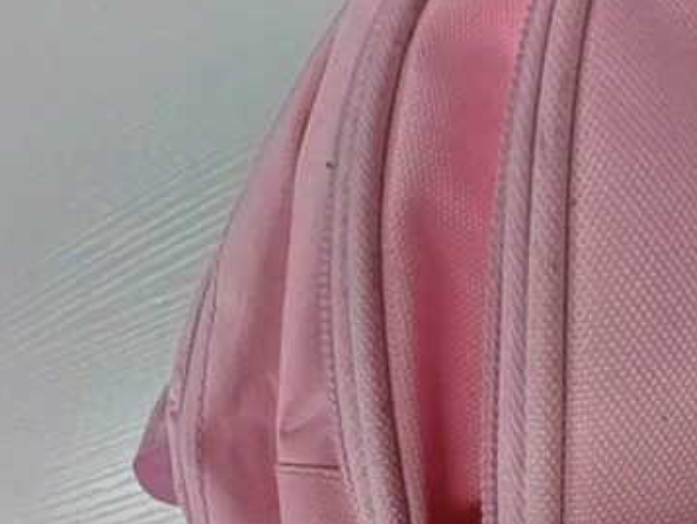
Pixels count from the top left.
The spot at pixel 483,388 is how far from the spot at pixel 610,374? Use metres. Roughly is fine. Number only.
0.02
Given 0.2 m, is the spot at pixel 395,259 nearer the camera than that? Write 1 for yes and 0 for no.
1
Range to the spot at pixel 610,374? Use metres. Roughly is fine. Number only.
0.07
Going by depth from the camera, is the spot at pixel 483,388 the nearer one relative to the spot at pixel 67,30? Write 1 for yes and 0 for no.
1
